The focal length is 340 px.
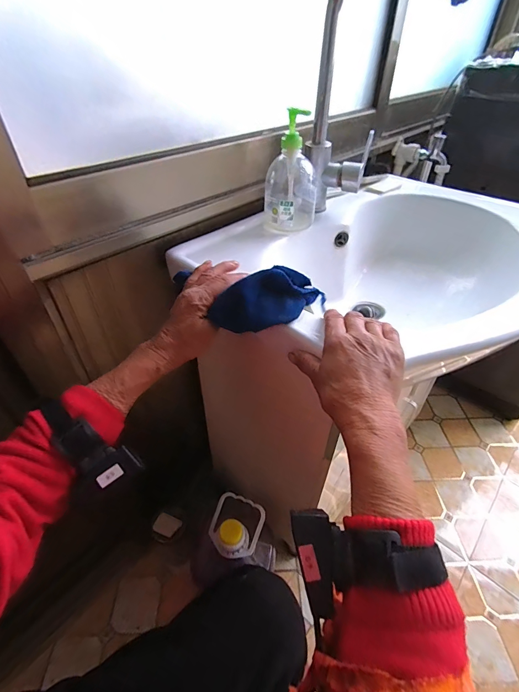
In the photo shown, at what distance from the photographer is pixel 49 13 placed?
289mm

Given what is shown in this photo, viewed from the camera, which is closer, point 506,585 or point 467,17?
point 506,585

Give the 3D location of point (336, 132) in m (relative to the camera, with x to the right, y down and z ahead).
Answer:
(0.134, -0.372, 0.597)

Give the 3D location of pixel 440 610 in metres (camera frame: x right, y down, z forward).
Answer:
(0.113, 0.164, 0.212)

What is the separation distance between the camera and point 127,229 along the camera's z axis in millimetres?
421

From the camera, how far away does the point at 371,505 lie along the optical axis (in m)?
0.253

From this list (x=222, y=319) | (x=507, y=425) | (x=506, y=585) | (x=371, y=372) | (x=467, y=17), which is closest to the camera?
(x=371, y=372)

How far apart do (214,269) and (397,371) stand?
0.241 metres

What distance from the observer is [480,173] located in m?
0.739

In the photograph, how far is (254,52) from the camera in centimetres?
46.3

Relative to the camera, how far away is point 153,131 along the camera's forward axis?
40.4 centimetres

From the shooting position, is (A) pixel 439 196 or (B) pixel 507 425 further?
(B) pixel 507 425

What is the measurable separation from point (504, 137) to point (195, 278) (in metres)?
0.718

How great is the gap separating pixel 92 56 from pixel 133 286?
0.844 feet

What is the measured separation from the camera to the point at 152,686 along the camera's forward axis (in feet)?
1.199

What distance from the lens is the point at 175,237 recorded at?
49.7 centimetres

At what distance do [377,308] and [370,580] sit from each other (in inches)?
18.73

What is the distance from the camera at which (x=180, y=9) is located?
37.8cm

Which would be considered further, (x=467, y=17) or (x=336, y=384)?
(x=467, y=17)

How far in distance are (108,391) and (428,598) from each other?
0.316 metres

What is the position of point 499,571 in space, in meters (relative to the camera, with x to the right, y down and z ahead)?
(0.501, 0.470, 0.713)

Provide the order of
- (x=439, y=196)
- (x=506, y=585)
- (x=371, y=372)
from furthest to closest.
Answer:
(x=506, y=585) → (x=439, y=196) → (x=371, y=372)

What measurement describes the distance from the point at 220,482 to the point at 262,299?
0.508 meters
